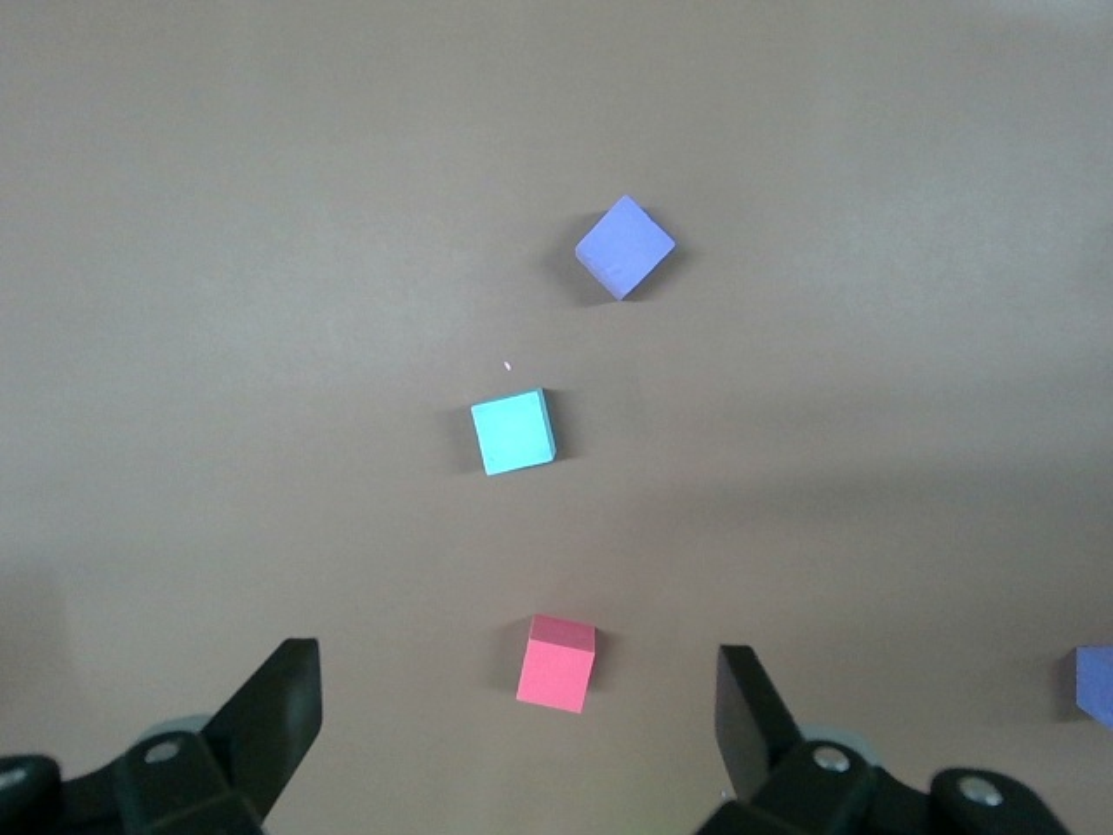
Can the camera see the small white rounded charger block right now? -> No.
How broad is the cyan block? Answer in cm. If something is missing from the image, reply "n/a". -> 6.7 cm.
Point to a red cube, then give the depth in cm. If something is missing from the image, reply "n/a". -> (557, 661), 60.7 cm
